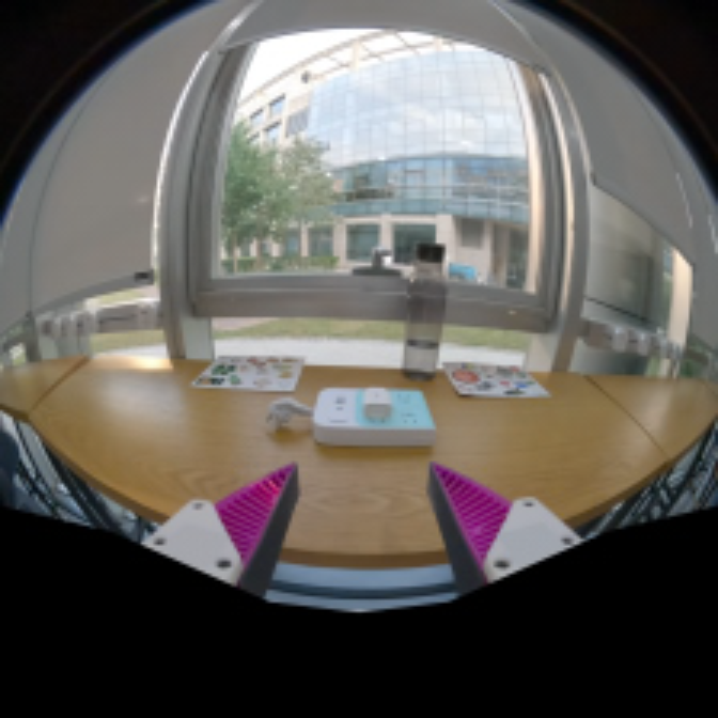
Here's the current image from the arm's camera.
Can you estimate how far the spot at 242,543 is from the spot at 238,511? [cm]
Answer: around 2.4 centimeters
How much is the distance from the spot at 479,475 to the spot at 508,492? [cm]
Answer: around 4.1 centimeters
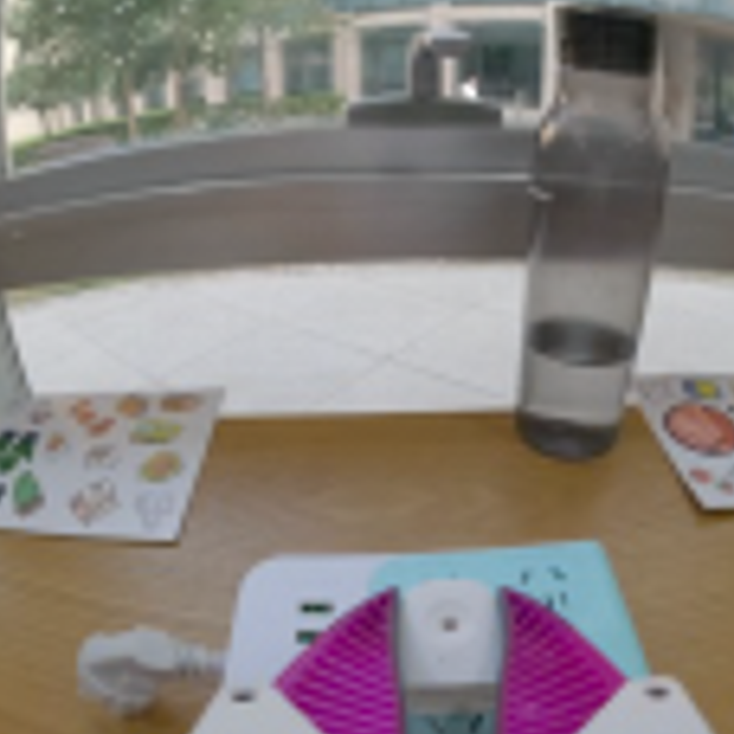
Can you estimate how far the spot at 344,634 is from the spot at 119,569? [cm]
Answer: around 19.8 centimeters
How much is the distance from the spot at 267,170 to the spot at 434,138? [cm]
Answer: around 10.5 centimeters
